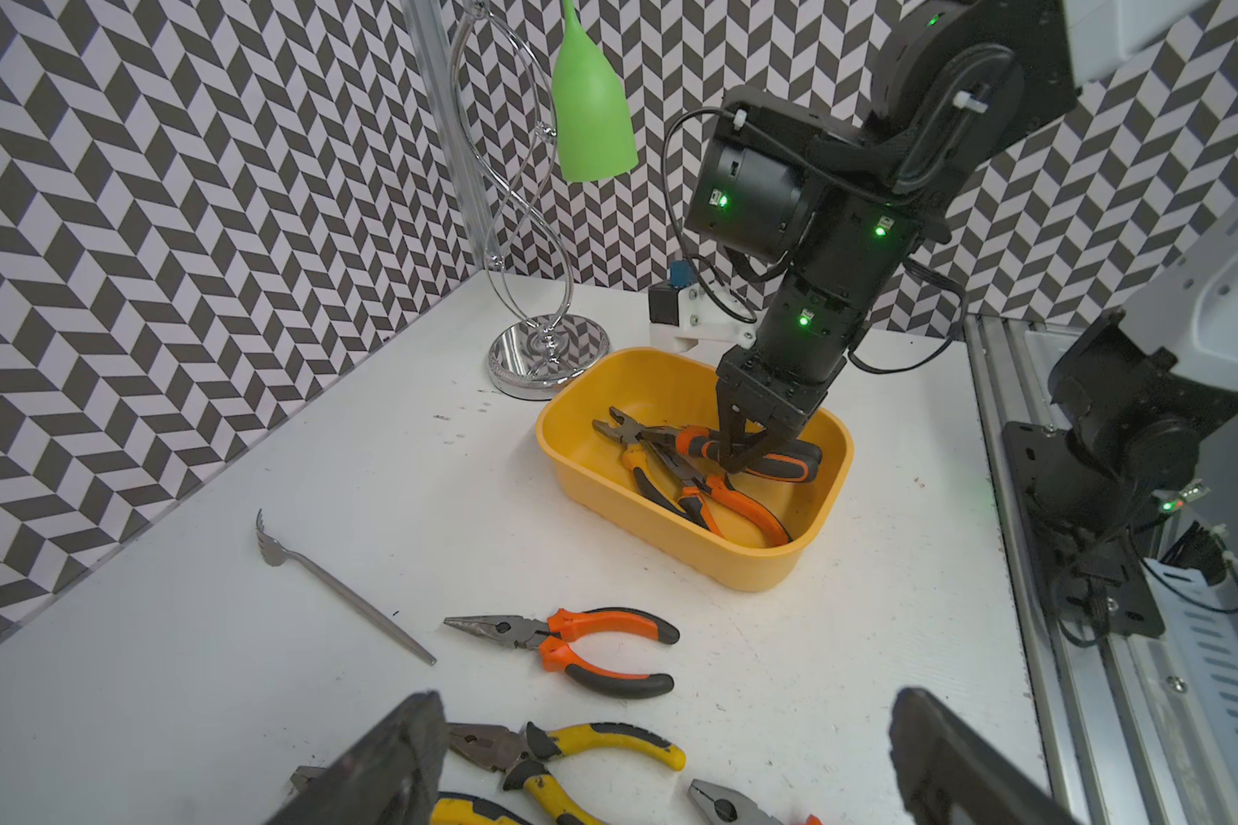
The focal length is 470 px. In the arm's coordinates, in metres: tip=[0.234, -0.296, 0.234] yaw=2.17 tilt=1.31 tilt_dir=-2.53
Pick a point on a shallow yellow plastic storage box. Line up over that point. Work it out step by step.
Shallow yellow plastic storage box: pixel (728, 565)
Where the gripper would land: below the picture
Error right in the picture ≈ 0.048 m
Error up in the picture ≈ 0.154 m
Picture right, in the arm's axes = (cos(yaw), sin(yaw)) = (cos(2.17), sin(2.17)) = (-0.564, 0.826)
Picture up, in the arm's axes = (-sin(yaw), cos(yaw)) = (-0.826, -0.564)
Move = error right * picture right + error up * picture up = 0.048 * (-0.564, 0.826) + 0.154 * (-0.826, -0.564) = (-0.154, -0.047) m
Target = tip + move = (0.234, -0.296) + (-0.154, -0.047) = (0.080, -0.343) m
Distance to move = sqrt((-0.154)^2 + (-0.047)^2) = 0.161 m
Lined up before the move (within 0.02 m)? 0.161 >= 0.02, so no
